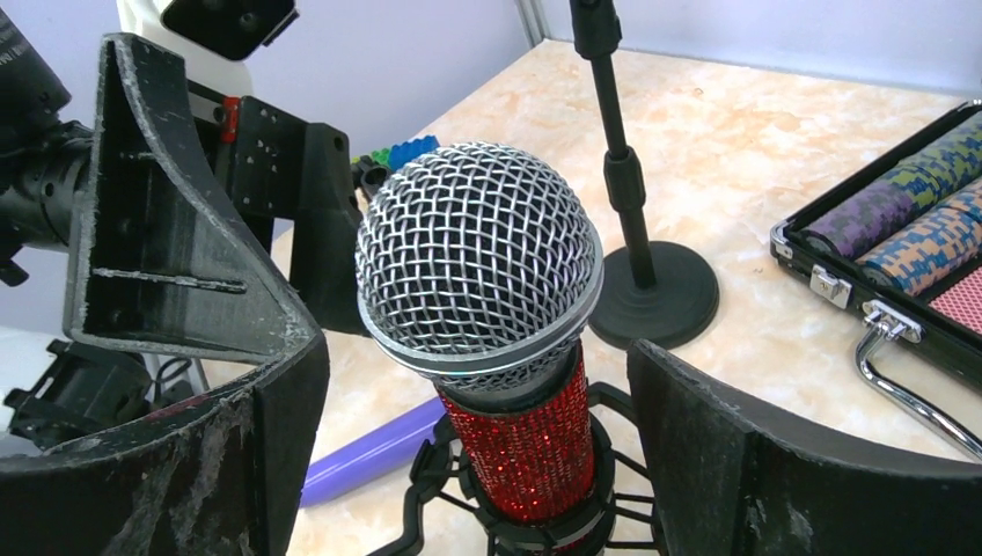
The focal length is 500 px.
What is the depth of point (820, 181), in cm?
44.2
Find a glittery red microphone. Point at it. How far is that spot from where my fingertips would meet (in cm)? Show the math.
Where the fingertips would meet: pixel (477, 350), depth: about 14.9 cm
Glittery red microphone: pixel (478, 255), depth: about 8.9 cm
Forward = object depth - fingertip depth = 8.9 - 14.9 = -6.0 cm
Right of the fingertips: about 0.2 cm
Down from the fingertips: about -2.5 cm
Straight-line distance = sqrt(forward^2 + right^2 + down^2) = sqrt((-6.0)^2 + 0.2^2 + (-2.5)^2) = 6.5 cm
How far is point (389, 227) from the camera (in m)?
0.10
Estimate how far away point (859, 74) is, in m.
0.53
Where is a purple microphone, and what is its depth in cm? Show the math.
Location: (383, 451)
Edge pixels: (361, 436), (383, 475)
Size in pixels = sqrt((383 - 361)^2 + (475 - 436)^2) = 45 px
True size: about 3.3 cm
Distance from the camera = focal length * true size / size in pixels = 500 * 3.3 / 45 = 36.7 cm
